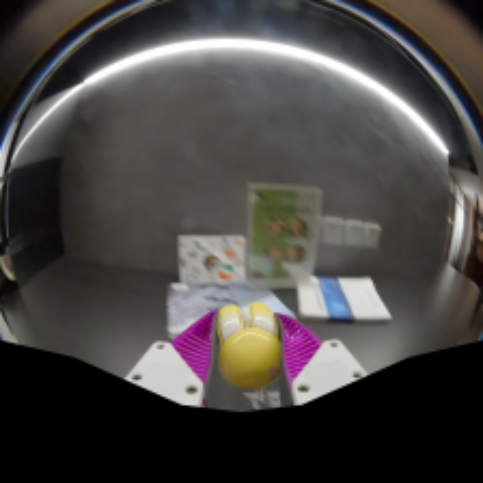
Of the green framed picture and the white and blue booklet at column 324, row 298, the white and blue booklet is less tall.
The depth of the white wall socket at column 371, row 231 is 63 centimetres.
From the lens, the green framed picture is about 54 centimetres away.
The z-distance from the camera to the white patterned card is 59 centimetres.
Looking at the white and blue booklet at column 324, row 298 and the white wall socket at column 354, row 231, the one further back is the white wall socket.
